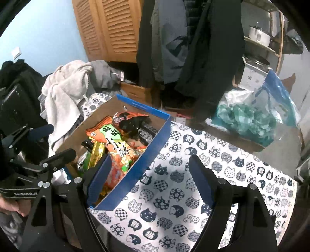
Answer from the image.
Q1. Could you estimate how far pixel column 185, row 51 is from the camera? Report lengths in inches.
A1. 19.7in.

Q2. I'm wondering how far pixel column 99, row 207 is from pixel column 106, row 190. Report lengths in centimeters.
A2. 9.8cm.

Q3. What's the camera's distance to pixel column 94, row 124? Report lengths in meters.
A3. 0.389m.

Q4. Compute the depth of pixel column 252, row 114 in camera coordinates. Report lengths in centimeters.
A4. 36.0cm.

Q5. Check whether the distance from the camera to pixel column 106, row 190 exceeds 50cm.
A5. No.

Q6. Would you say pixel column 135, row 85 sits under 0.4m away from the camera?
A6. No.

